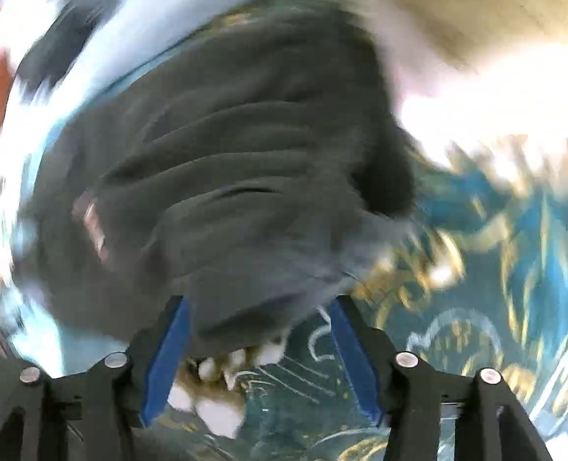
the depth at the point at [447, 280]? 17.5 cm.
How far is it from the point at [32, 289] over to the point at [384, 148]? 58.9 cm.
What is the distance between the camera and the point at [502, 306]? 15.5 cm.
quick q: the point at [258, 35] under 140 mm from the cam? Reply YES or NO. NO.
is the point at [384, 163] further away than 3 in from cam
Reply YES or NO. YES.
